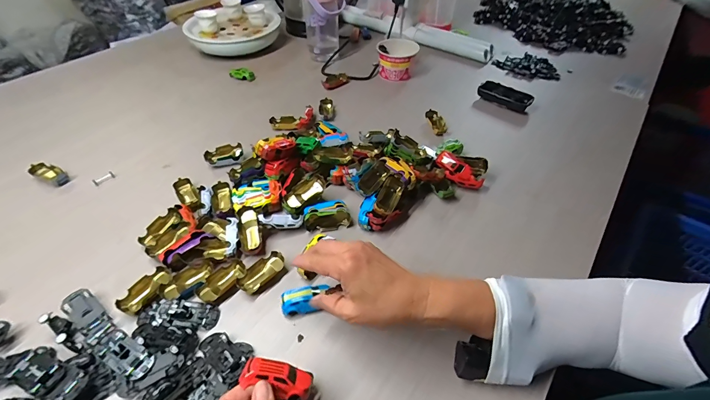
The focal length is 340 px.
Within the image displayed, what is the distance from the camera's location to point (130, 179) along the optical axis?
0.56 meters

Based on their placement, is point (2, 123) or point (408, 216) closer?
point (408, 216)

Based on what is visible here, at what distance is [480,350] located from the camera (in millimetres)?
331

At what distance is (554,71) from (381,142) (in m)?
0.43

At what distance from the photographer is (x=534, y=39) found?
2.532 feet

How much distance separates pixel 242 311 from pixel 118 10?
2.15 metres

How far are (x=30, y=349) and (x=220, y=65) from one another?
2.265ft

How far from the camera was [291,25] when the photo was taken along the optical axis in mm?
971

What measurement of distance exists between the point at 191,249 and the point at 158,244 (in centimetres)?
5.8

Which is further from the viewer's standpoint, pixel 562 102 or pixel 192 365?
pixel 562 102

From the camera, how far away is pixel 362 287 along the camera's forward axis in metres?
0.31

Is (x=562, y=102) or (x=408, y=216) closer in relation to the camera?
(x=408, y=216)

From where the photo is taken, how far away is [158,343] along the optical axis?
1.176ft

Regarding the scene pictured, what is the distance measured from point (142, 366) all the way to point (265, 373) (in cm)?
15.0

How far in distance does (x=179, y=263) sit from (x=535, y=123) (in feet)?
2.17

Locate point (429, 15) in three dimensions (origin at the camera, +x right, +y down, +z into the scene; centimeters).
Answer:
(20.0, -49.3, 89.8)

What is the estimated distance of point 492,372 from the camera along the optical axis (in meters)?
0.33

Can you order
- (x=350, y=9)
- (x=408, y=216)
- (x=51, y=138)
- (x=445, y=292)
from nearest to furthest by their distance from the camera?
(x=445, y=292)
(x=408, y=216)
(x=51, y=138)
(x=350, y=9)

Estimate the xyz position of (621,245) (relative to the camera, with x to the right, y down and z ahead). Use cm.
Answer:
(72.6, 12.3, 91.3)

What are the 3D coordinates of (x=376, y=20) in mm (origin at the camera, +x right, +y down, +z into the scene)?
(60, -505, 944)

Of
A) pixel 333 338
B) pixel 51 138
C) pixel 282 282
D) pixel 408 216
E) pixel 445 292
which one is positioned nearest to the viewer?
pixel 445 292

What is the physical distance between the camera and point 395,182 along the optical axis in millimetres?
509

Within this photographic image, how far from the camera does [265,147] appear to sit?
51.2 centimetres
